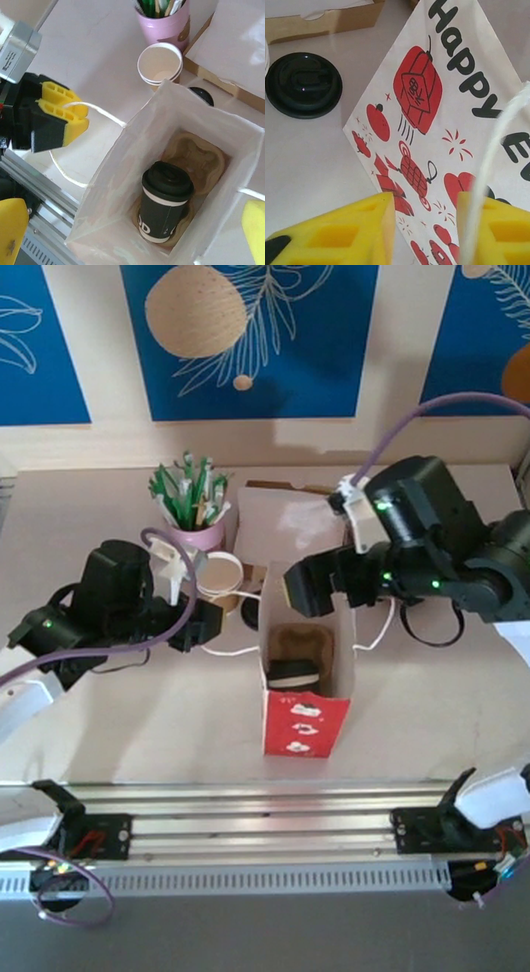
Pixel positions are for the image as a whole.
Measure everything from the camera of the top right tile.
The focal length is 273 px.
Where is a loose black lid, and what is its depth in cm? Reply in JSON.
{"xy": [303, 84], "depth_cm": 32.1}
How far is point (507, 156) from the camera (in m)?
0.129
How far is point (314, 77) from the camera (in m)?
0.330
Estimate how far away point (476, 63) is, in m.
0.133
